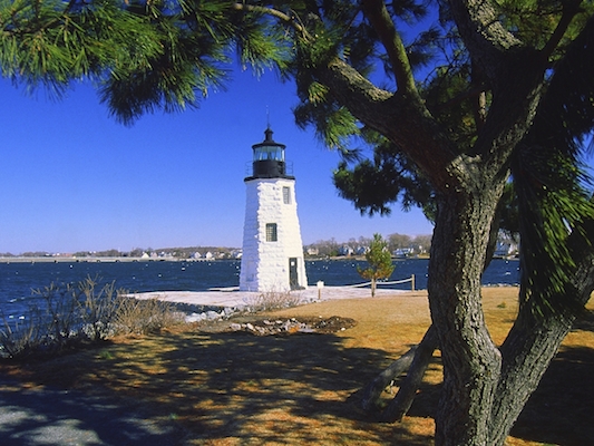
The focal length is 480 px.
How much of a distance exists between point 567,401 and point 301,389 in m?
2.78

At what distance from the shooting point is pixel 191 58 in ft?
11.1

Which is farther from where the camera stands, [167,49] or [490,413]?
[167,49]

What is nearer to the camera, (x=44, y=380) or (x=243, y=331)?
(x=44, y=380)

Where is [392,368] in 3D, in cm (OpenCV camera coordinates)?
(99, 150, 500)

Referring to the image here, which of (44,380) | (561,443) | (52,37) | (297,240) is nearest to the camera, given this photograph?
(52,37)

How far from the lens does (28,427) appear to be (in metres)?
4.35

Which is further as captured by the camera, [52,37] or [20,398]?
[20,398]

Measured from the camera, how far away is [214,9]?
264 cm

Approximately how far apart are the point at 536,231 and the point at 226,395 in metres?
4.58

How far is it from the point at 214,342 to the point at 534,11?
730 cm

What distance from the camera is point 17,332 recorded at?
7.96 metres

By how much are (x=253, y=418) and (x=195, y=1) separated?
3.58 metres

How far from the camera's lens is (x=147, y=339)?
897cm

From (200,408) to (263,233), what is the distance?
55.1 ft

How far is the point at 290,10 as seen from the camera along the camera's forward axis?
123 inches

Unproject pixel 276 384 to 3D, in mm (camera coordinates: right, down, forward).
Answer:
(-243, 1943, 5833)

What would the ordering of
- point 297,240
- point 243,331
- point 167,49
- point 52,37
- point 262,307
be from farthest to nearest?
1. point 297,240
2. point 262,307
3. point 243,331
4. point 167,49
5. point 52,37

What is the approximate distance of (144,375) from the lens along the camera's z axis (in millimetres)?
6260

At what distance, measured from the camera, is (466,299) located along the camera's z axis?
2374 mm

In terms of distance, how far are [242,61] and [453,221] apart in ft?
5.78

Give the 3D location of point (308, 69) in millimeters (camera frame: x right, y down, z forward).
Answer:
(71, -983, 3107)

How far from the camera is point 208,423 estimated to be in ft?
14.5
